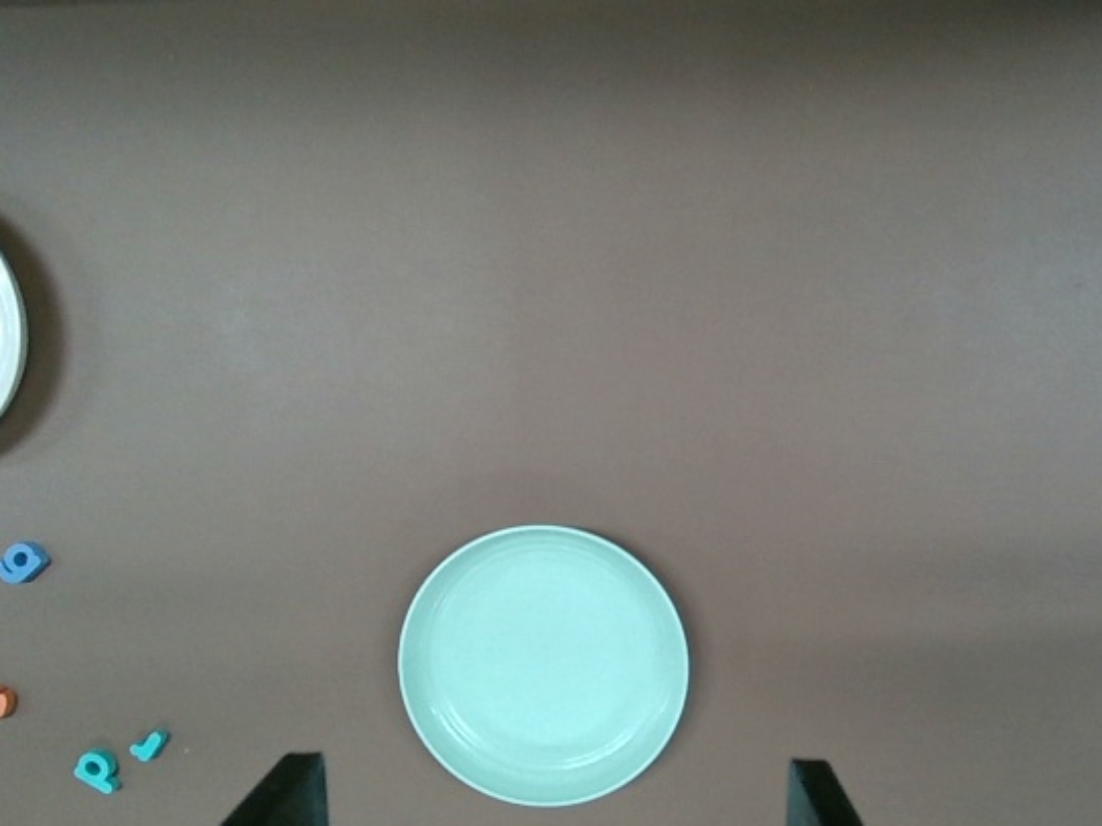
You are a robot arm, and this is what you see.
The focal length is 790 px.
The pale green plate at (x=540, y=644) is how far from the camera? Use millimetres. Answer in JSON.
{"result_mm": 556}

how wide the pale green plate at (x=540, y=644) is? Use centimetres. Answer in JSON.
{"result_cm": 19.9}

